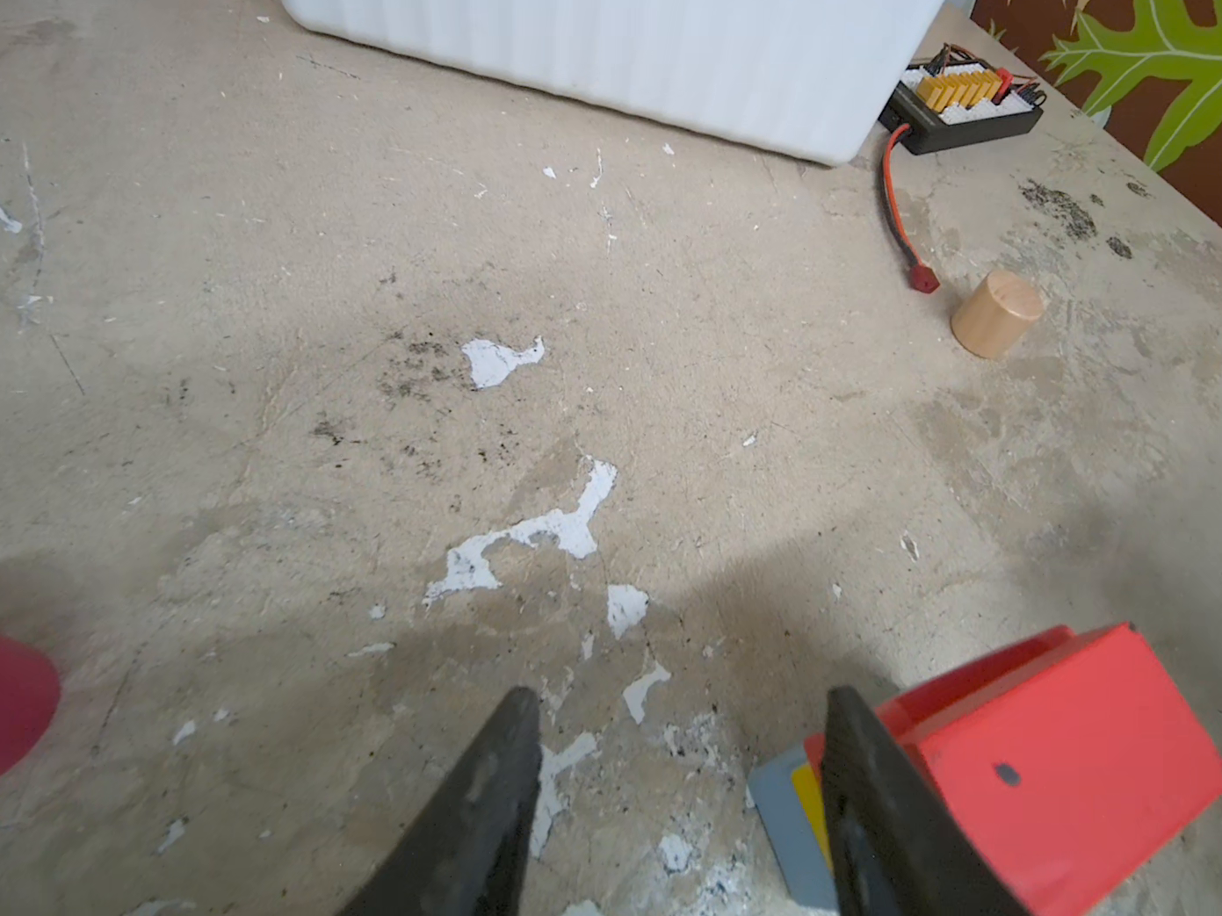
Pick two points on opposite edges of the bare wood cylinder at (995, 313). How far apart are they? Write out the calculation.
True size ~ 2.9 cm
Edge pixels: (973, 291), (1019, 337)
Apparent size = sqrt((1019 - 973)**2 + (337 - 291)**2) = 65 px
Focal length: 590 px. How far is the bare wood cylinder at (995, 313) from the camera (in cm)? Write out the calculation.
Depth = focal length * true size / apparent size = 590 * 2.9 / 65 = 26.3 cm
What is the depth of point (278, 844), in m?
0.137
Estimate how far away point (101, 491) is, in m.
0.167
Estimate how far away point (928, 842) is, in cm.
6.3
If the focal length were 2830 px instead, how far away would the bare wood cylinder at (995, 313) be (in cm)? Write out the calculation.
Depth = focal length * true size / apparent size = 2830 * 2.9 / 65 = 126.3 cm
